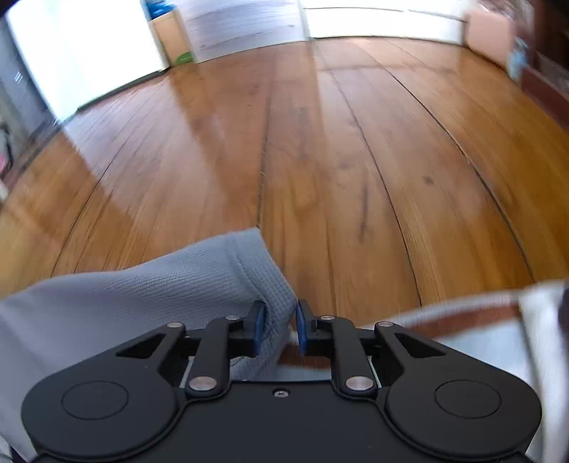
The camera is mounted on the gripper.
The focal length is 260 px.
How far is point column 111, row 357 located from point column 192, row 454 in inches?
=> 1.6 inches
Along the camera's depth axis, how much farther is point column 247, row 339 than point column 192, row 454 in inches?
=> 2.2 inches
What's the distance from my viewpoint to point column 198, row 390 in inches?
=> 2.1 inches
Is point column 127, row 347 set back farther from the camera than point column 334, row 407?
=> yes
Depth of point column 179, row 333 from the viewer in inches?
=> 3.3 inches
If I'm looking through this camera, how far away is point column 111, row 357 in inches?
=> 2.4 inches
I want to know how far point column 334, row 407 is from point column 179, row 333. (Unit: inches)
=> 2.3 inches
